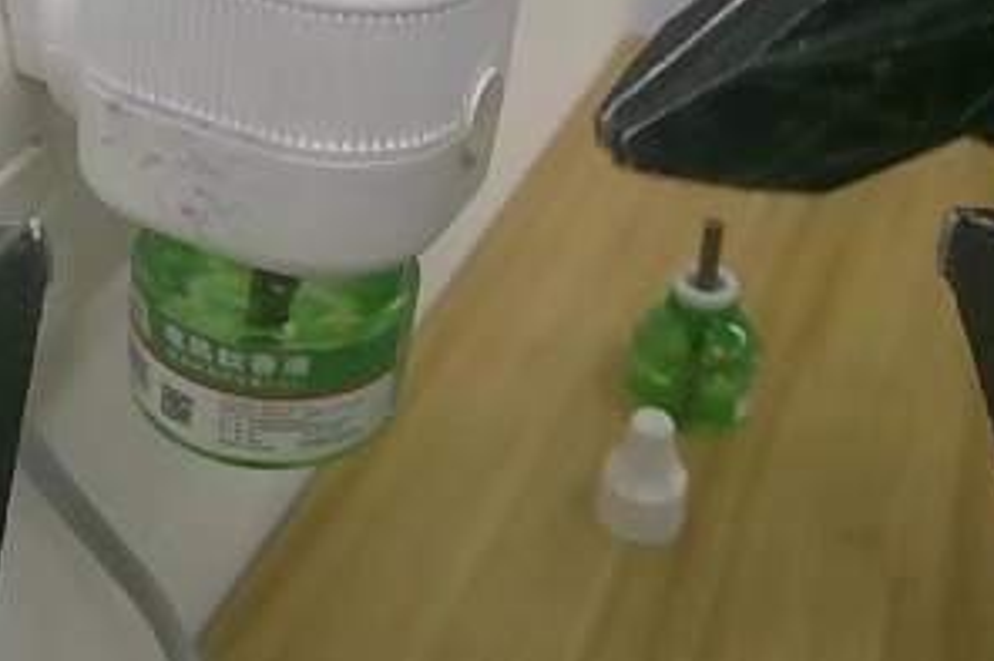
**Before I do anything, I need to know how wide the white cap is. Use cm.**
3

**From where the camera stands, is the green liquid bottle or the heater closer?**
heater

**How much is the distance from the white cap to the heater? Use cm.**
29

